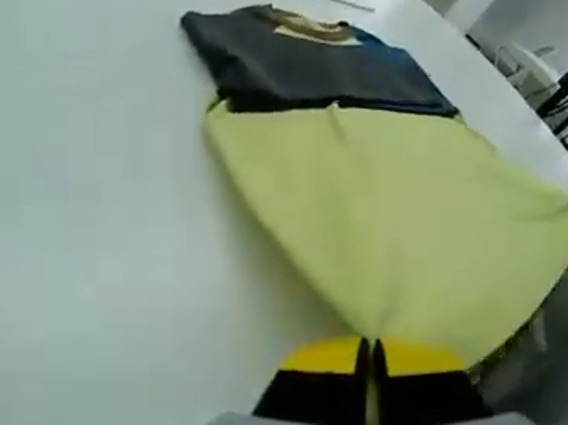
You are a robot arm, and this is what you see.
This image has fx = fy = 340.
(1) Which is farther from the spot the photo was taken from, the spot at pixel (309,275) or the yellow-green garment @ (384,197)?
Solution: yellow-green garment @ (384,197)
(2) Which is farther from the spot the photo was taken from, the thin pale strip @ (340,0) or the spot at pixel (551,104)?
Solution: spot at pixel (551,104)
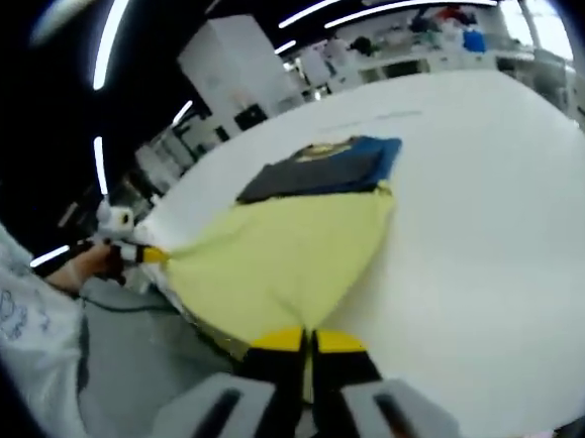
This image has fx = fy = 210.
(3) Which is farther from the spot the photo was taken from, the spot at pixel (442,148) or the spot at pixel (303,174)?
Solution: spot at pixel (303,174)
(4) Which is farther from the spot the photo was taken from, the yellow-green garment @ (285,260) or the spot at pixel (220,162)?
Solution: spot at pixel (220,162)
